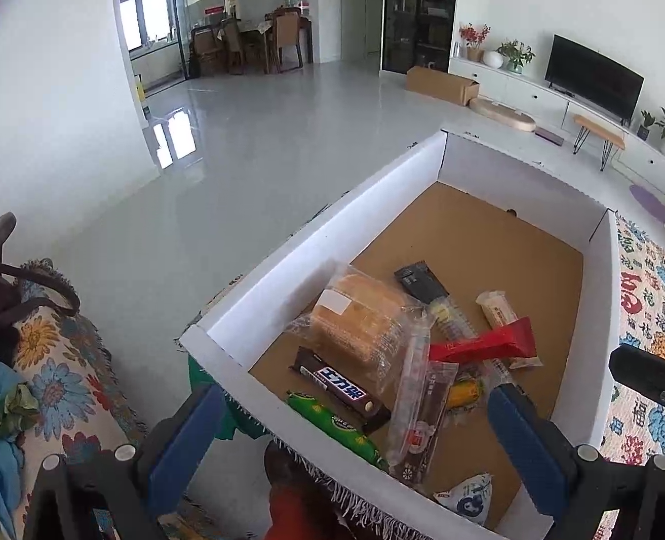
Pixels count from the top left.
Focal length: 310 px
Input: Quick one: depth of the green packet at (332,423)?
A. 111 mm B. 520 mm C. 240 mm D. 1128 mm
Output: C.
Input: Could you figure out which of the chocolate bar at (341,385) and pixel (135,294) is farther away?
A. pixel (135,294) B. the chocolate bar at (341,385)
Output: A.
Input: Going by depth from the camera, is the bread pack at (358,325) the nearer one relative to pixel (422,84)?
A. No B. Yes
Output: B.
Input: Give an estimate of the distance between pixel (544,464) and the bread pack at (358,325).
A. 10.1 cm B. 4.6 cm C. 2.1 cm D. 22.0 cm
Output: D.
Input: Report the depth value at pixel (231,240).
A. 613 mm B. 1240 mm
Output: B.
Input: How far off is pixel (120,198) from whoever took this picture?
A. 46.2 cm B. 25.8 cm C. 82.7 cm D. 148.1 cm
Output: D.
